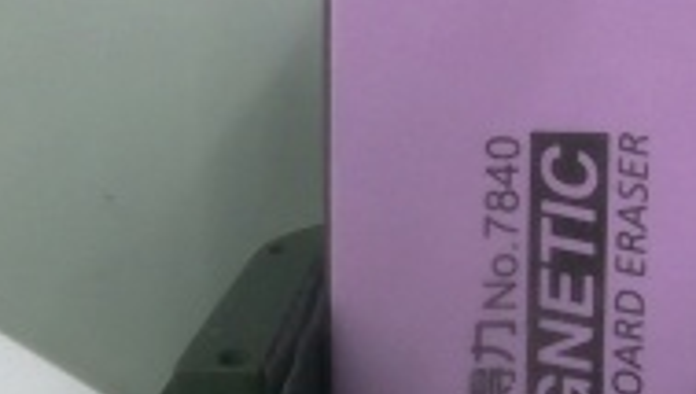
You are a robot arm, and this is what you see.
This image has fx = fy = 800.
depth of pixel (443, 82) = 79 mm
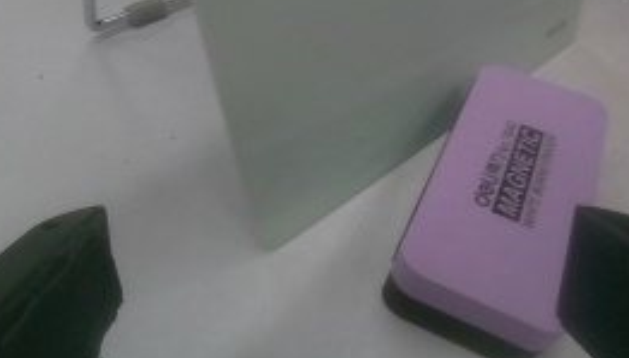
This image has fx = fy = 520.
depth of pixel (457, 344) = 165 mm
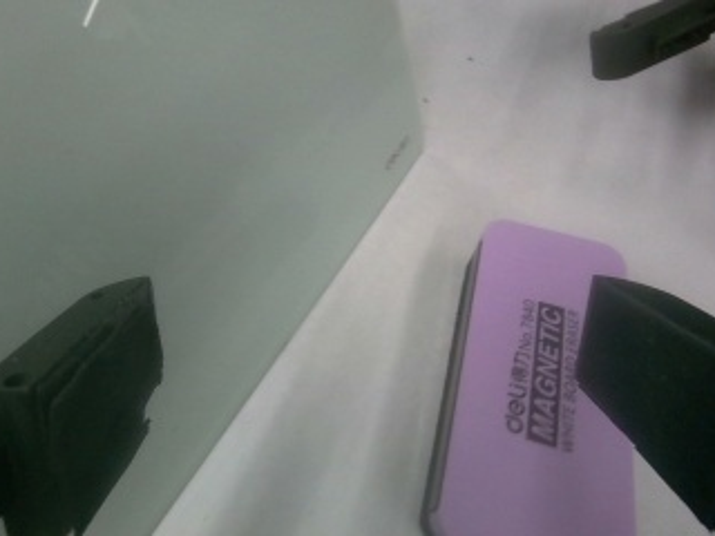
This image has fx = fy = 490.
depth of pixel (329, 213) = 181 mm
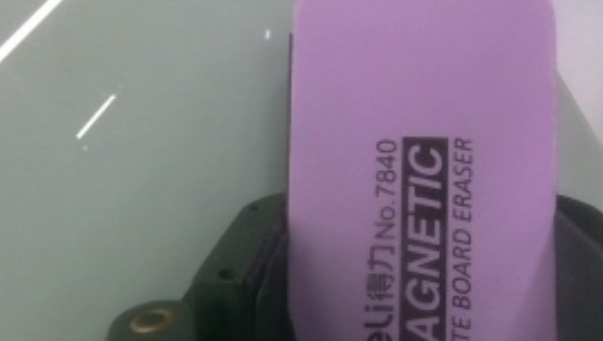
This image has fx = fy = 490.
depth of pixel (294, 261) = 88 mm
